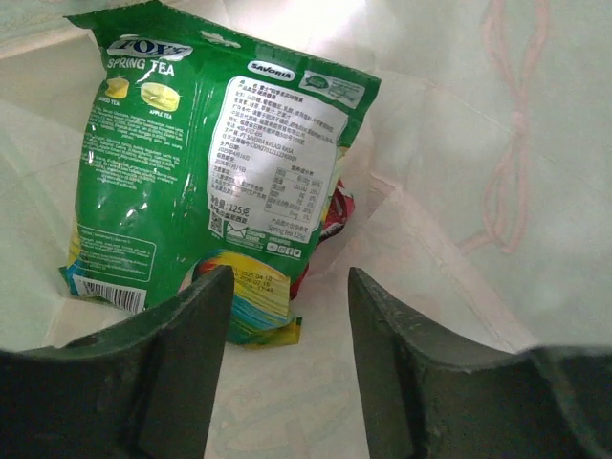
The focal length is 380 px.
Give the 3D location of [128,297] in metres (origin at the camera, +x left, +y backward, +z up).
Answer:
(0.088, -0.187, -0.033)

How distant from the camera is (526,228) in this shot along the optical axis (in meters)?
0.22

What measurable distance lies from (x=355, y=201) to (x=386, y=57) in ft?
0.37

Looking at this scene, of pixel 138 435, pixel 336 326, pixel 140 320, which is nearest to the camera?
pixel 138 435

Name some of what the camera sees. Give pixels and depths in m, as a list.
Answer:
- green Spring Tea packet (210,163): 0.176 m

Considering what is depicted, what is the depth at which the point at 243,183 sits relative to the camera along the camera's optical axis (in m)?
0.17

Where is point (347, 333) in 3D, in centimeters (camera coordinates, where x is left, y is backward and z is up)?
(-2.3, -20.6, -5.6)

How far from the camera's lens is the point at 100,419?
0.179 feet

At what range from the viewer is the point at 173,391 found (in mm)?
84

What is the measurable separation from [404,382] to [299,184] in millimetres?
119

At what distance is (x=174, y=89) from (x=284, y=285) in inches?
4.24

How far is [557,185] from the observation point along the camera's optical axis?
0.743 ft

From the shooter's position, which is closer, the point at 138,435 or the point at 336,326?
the point at 138,435

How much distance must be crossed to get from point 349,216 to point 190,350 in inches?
5.83

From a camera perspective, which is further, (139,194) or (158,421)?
(139,194)

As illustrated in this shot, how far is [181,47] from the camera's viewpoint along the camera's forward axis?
0.18 meters

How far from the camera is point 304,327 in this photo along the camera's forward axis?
0.678 feet

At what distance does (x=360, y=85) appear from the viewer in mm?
177
